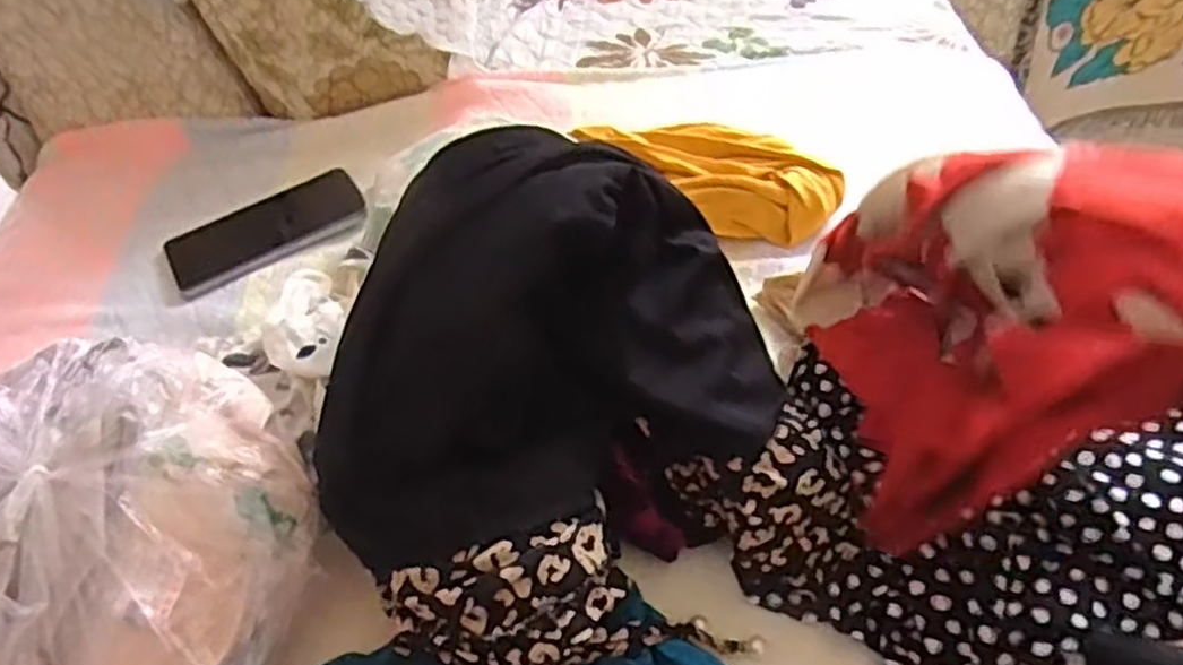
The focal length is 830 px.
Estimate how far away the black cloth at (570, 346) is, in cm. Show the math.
Endpoints: (312, 456), (746, 301)
Real size ≈ 23.8 cm
Apparent size = √((746 - 312)² + (456 - 301)²) = 461 px
Depth = focal length · real size / apparent size = 830 · 23.8 / 461 = 42.9 cm
